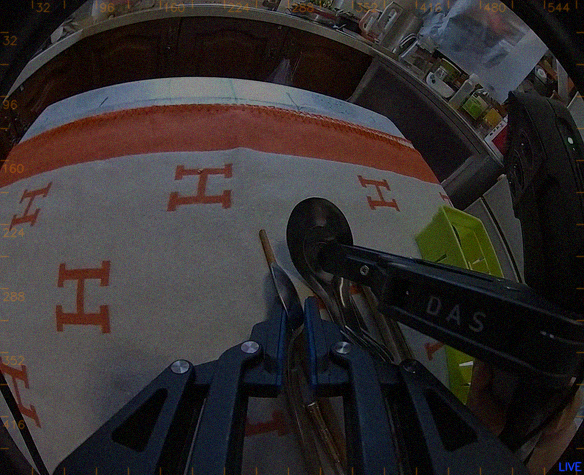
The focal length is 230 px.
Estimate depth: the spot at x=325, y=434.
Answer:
9.6 centimeters
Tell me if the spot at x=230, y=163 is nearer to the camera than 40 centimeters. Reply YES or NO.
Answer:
YES
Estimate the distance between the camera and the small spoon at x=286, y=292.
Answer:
12.5 centimeters
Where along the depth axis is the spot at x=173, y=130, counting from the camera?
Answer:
16.9 centimeters
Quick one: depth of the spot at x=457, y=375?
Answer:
13.6 centimeters
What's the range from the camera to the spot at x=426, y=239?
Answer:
19.5 centimeters
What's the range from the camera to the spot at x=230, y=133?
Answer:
18.9 centimeters
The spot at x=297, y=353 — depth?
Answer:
11.8 centimeters
